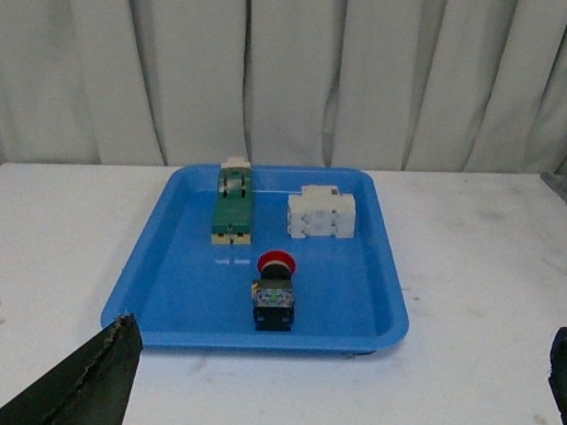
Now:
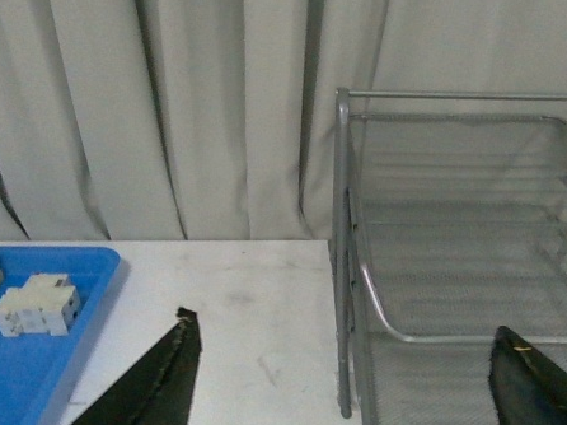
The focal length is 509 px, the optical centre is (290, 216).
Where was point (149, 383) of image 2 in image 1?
on the gripper
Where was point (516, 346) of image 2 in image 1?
on the gripper
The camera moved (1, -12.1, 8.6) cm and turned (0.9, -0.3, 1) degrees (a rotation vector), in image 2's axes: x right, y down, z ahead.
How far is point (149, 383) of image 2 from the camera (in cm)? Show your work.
Same point in image 1: it moves with the camera, so can't triangulate
Depth by eye ≈ 7.9 cm
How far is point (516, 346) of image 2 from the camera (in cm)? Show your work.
Same point in image 1: it moves with the camera, so can't triangulate
Depth by eye ≈ 9.0 cm
